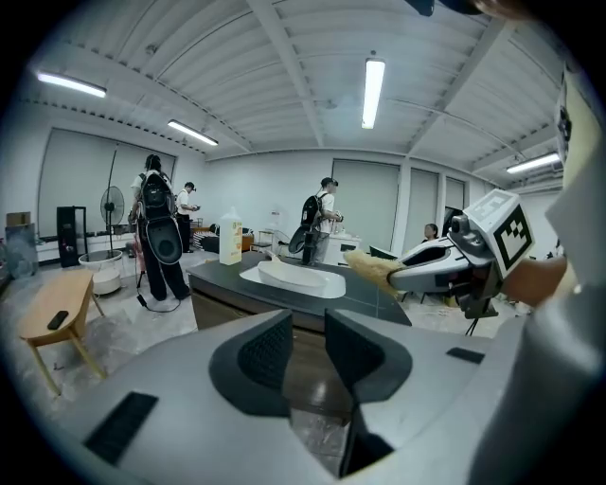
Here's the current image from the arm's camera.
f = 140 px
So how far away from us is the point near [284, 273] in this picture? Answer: 0.73 meters, roughly.
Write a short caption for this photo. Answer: A gripper's view of a white-walled room where people wearing backpacks stand beyond a dark table.
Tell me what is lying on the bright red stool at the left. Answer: The stool or small table at the left is light wood, not red, and a small dark object lies on it.
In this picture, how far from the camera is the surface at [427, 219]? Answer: About 2.66 meters from the camera.
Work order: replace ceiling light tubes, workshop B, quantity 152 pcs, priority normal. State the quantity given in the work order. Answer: 152 pcs
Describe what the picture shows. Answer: A wide-angle view past dark gripper jaws shows a dark table with a bottle and a white dish on it, a second gripper with a black-and-white marker at the right, and several people in a room with ceiling lights and a standing fan.
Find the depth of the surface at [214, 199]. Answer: The depth is 3.98 meters.
